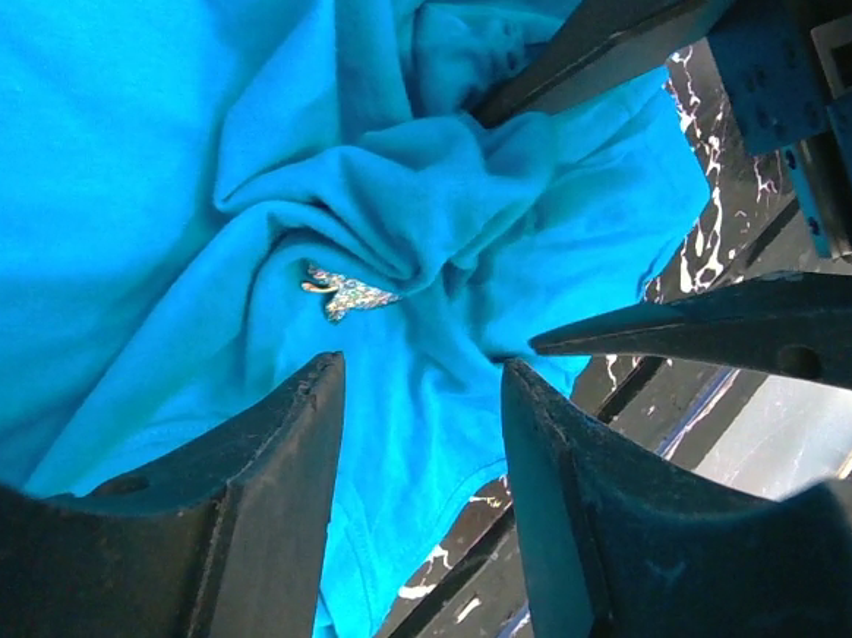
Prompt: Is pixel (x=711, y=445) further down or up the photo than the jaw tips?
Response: down

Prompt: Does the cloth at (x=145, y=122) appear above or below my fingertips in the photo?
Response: above

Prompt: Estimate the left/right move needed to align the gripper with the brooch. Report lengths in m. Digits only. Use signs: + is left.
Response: 0.021

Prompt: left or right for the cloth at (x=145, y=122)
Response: left

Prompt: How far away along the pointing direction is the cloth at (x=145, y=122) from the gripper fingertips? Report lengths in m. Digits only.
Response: 0.036

